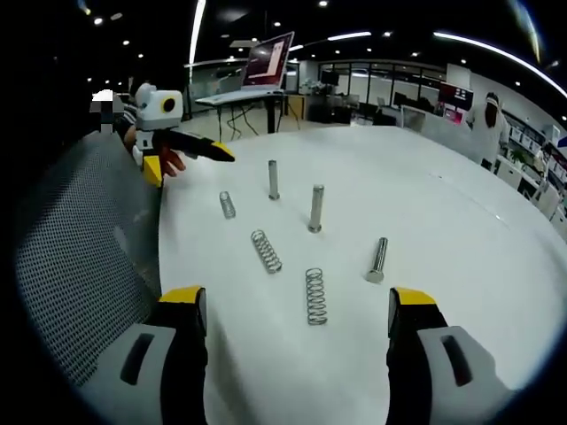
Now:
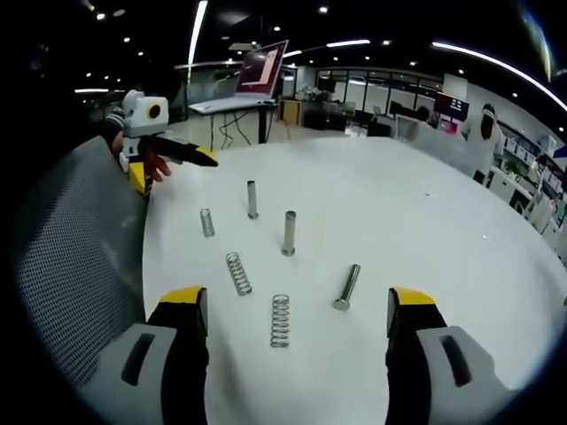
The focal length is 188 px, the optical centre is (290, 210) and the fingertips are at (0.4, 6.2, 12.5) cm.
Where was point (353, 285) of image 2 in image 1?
[383, 257]
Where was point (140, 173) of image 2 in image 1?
[155, 166]
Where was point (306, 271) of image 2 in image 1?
[335, 246]
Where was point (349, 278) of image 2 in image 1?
[379, 250]
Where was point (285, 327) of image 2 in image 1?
[321, 302]
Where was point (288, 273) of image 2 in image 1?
[317, 248]
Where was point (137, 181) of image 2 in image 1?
[152, 174]
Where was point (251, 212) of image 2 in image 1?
[272, 193]
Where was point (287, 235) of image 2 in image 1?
[314, 211]
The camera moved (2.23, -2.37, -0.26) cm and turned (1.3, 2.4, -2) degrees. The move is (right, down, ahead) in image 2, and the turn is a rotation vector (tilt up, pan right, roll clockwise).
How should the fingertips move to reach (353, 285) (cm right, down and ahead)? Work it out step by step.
Same point in image 1: (383, 257)
Lens distortion: too large to triangulate
Depth: about 18.8 cm
Right of the camera: about 6.9 cm
Down from the camera: about 8.3 cm
From the fingertips = (right, down, depth) - fingertips = (6.9, 8.3, 18.8) - (0.4, 6.2, 12.5) = (6.5, 2.1, 6.3) cm
Is that point where the fingertips would close? no
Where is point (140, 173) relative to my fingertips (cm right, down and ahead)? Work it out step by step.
Same point in image 1: (155, 166)
Lens distortion: too large to triangulate
Depth: about 18.7 cm
Right of the camera: about -19.9 cm
Down from the camera: about -4.9 cm
From the fingertips = (right, down, depth) - fingertips = (-19.9, -4.9, 18.7) - (0.4, 6.2, 12.5) = (-20.3, -11.1, 6.2) cm
Is that point where the fingertips would close? no
